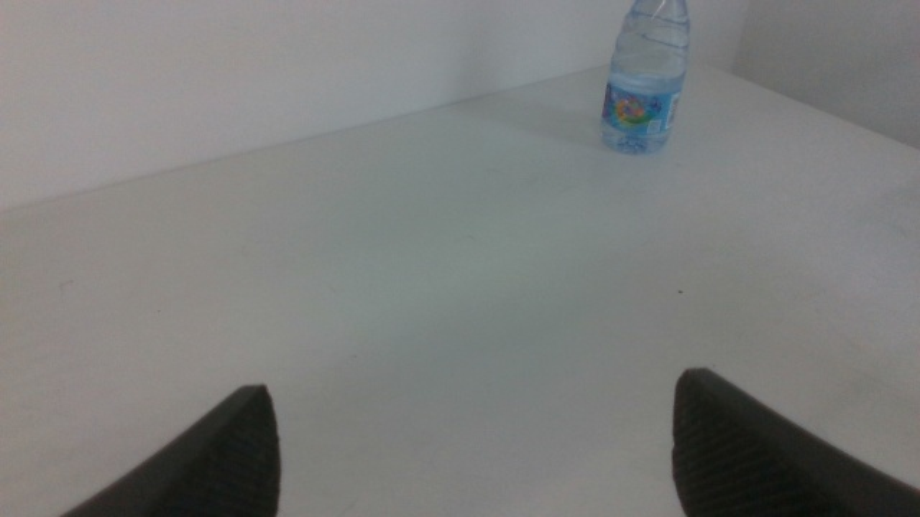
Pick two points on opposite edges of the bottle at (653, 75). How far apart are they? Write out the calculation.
Real size ≈ 6.4 cm
Edge pixels: (610, 67), (684, 81)
Size in pixels = √((684 - 610)² + (81 - 67)²) = 75 px
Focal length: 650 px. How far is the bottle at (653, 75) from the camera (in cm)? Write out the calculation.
Depth = focal length × real size / size in pixels = 650 × 6.4 / 75 = 55.5 cm
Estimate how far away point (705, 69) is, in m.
0.800
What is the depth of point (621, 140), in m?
0.603
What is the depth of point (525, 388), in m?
0.377
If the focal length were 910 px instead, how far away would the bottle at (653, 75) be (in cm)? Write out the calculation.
Depth = focal length × real size / size in pixels = 910 × 6.4 / 75 = 77.7 cm
